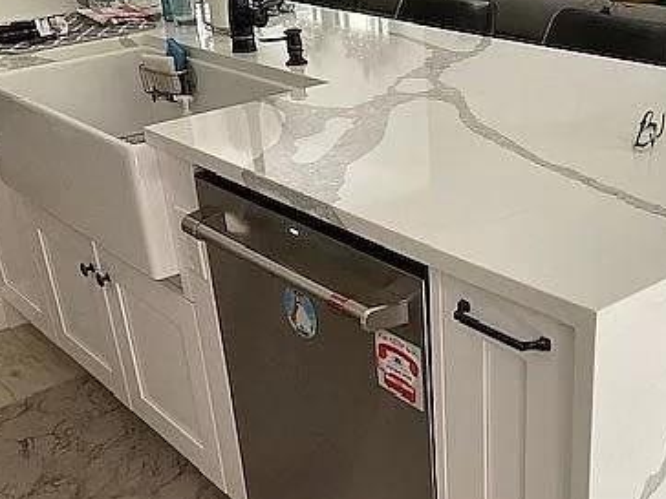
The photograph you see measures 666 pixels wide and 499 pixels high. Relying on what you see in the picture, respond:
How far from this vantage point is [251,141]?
5.45ft

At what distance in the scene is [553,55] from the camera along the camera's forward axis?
6.88ft

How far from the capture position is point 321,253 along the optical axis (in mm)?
1431

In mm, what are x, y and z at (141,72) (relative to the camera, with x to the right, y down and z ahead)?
(-473, -440, 2528)

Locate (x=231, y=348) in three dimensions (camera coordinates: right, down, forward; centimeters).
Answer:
(-19, 18, 181)

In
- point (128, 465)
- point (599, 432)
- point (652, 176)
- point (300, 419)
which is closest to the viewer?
point (599, 432)

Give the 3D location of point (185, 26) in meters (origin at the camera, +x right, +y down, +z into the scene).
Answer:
(-0.38, -0.58, 2.63)

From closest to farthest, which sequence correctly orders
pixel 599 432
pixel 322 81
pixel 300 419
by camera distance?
pixel 599 432 → pixel 300 419 → pixel 322 81

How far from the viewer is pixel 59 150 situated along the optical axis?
82.2 inches

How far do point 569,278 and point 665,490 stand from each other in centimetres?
35

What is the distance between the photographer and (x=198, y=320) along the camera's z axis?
1.91 metres

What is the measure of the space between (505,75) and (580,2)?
3.53 feet

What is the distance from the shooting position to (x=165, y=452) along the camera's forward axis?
248cm

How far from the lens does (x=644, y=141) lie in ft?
4.89

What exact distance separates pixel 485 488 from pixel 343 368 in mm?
307

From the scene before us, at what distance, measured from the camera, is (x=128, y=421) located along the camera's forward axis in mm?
2637

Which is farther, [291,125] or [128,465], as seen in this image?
[128,465]

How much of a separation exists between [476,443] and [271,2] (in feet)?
5.71

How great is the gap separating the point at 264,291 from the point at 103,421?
1.21 meters

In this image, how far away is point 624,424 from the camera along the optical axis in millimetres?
1108

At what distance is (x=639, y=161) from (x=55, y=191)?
1.30 meters

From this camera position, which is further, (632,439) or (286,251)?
(286,251)

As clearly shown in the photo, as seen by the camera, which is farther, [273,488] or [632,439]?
[273,488]
